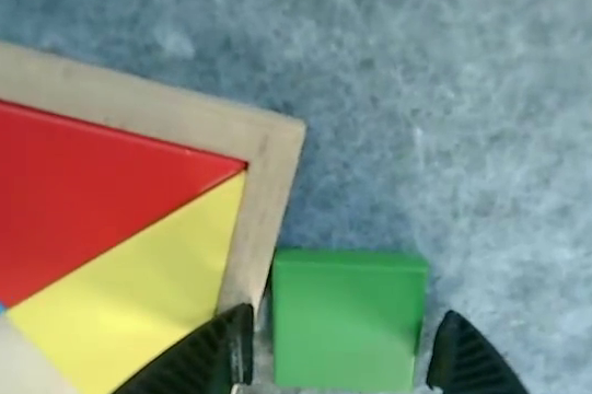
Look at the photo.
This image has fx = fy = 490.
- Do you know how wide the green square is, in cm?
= 3.5
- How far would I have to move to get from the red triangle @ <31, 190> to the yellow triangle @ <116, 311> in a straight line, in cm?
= 3.3
